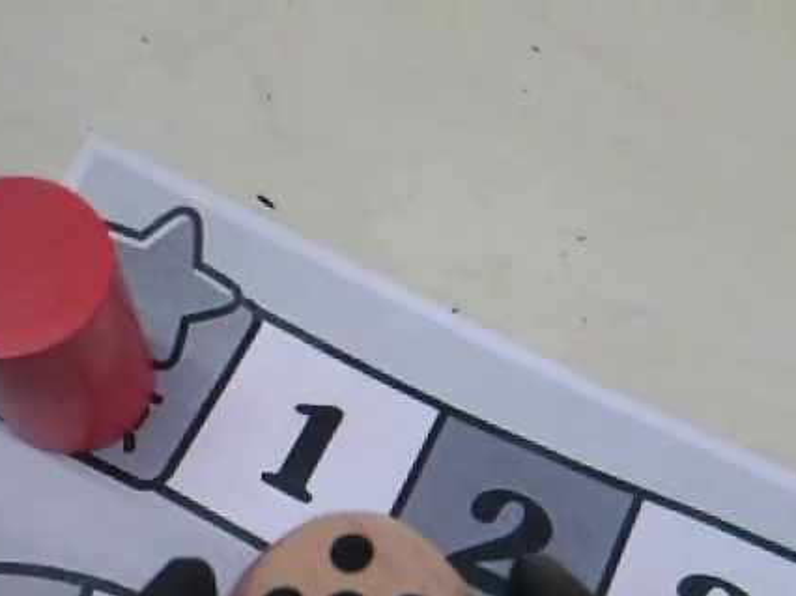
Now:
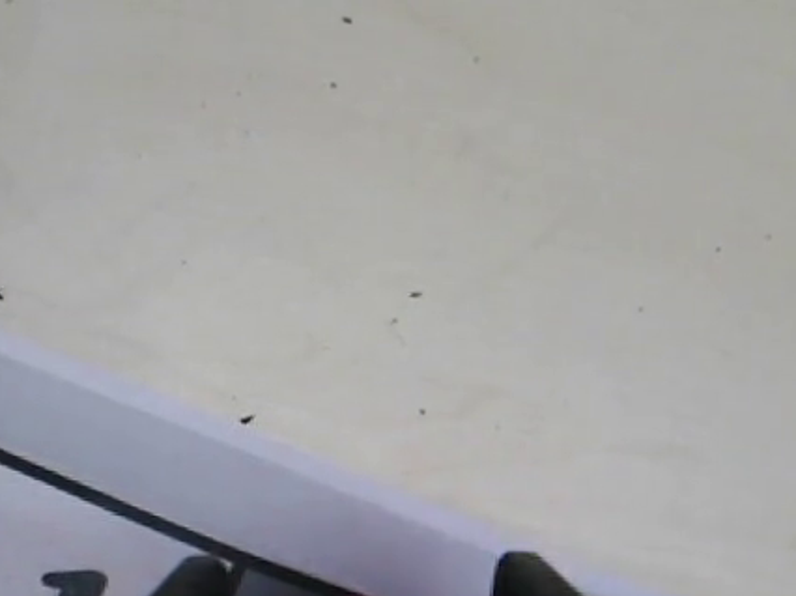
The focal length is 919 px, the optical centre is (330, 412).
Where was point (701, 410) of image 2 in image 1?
[788, 338]
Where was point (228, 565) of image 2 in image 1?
[436, 412]
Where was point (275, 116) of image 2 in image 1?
[482, 107]
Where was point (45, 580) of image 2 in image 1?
[298, 409]
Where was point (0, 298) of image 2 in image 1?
[272, 207]
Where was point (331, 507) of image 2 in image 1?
[515, 379]
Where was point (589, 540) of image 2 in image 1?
[706, 420]
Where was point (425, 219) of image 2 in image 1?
[589, 187]
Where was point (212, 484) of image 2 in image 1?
[426, 354]
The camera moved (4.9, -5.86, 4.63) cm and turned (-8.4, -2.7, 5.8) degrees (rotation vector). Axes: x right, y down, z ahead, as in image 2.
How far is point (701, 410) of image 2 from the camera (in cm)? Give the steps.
Match in image 1: (788, 338)
Lens distortion: small
Corrected for the turn = (788, 338) rotated by (8.4, 2.7, -5.8) degrees = (839, 145)
Disparity in y = 145 - 410 = -265 px
Pixels from centre = 145 - 412 = -267 px
Depth = (focal length · move down - pixels from centre · move ahead) / disparity = (919 · (-5.86) - (-267) · 4.63) / (-265) = (-5385.34 - (-1236.21)) / (-265) = -4149.13 / (-265) = 15.7 cm
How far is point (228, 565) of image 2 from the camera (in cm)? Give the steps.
Match in image 1: (436, 412)
Lens distortion: small
Corrected for the turn = (436, 412) rotated by (8.4, 2.7, -5.8) degrees = (474, 263)
Disparity in y = 263 - 565 = -302 px
Pixels from centre = 263 - 412 = -149 px
Depth = (focal length · move down - pixels from centre · move ahead) / disparity = (919 · (-5.86) - (-149) · 4.63) / (-302) = (-5385.34 - (-689.87)) / (-302) = -4695.47 / (-302) = 15.5 cm
